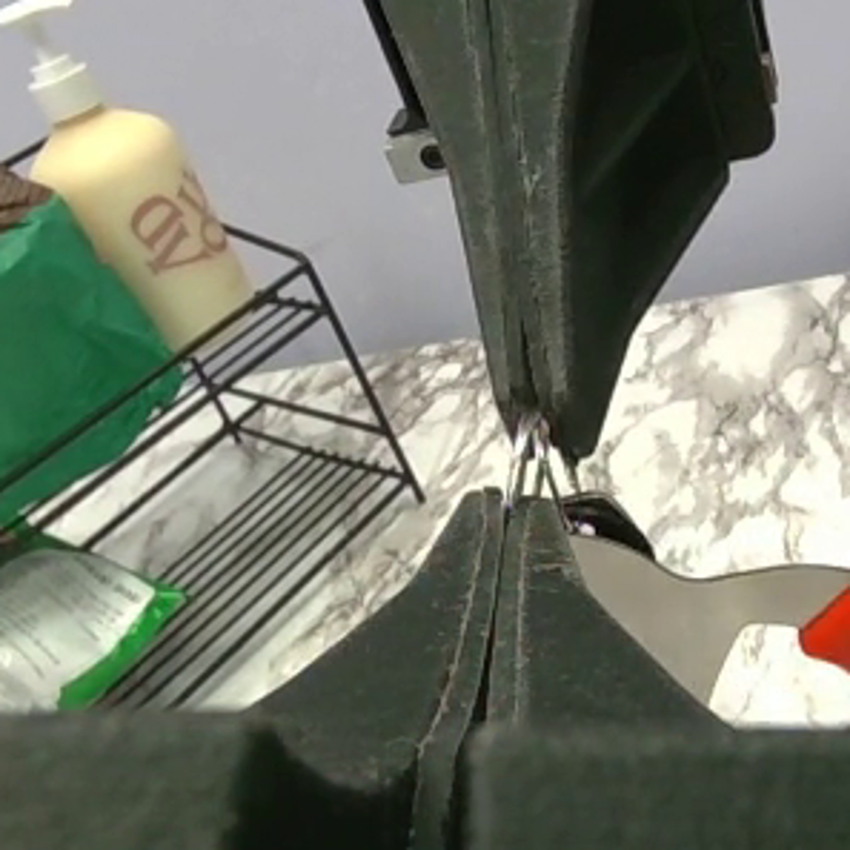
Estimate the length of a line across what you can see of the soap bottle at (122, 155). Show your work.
True size ≈ 6.3 cm
Edges: (66, 200), (163, 124)
Size in the image = √((163 − 66)² + (200 − 124)²) = 123 px
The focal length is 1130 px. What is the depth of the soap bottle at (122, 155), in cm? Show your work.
Depth = focal length × true size / size in the image = 1130 × 6.3 / 123 = 57.9 cm
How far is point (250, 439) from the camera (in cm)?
80.1
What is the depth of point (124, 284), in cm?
55.4
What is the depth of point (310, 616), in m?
0.62
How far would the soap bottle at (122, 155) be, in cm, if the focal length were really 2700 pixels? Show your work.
Depth = focal length × true size / size in the image = 2700 × 6.3 / 123 = 138.3 cm
